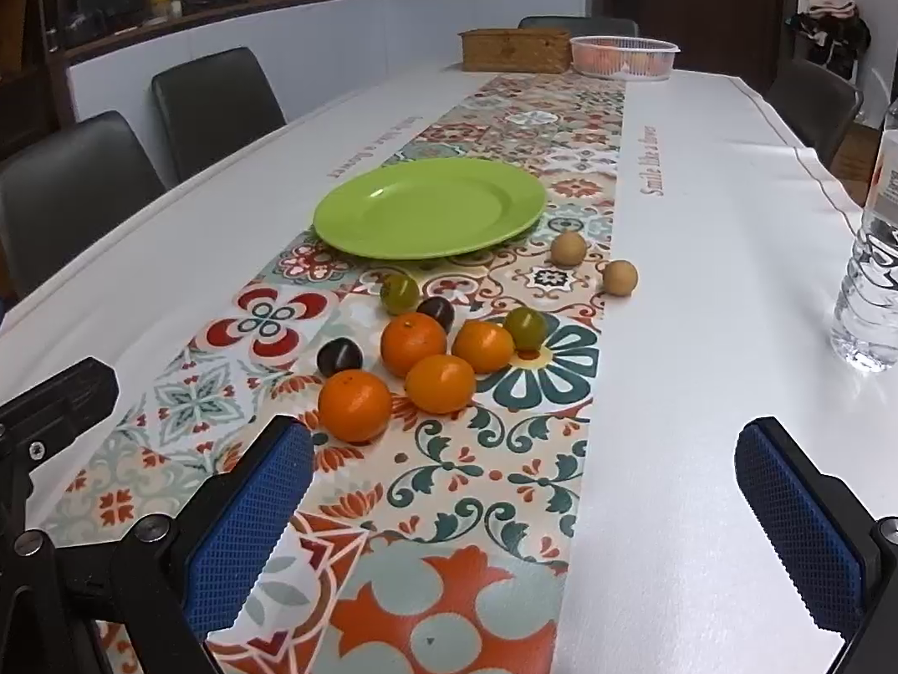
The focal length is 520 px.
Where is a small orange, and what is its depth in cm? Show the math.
Position in the image: (440, 385)
Opposite edges: (405, 384), (475, 384)
Size in pixels = 475 − 405 = 70 px
Physical size ≈ 3.8 cm
Depth = focal length × physical size / size in pixels = 520 × 3.8 / 70 = 28.2 cm
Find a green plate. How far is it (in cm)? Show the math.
Position in the image: (426, 208)
Opposite edges: (314, 224), (544, 192)
Size in pixels = √((544 − 314)² + (224 − 192)²) = 232 px
Physical size ≈ 21.7 cm
Depth = focal length × physical size / size in pixels = 520 × 21.7 / 232 = 48.6 cm
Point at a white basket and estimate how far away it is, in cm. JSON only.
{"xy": [602, 58], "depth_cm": 109.8}
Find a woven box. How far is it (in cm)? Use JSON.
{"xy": [486, 50], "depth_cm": 116.4}
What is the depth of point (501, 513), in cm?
22.1
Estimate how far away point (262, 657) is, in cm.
14.6
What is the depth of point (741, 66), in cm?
229.5
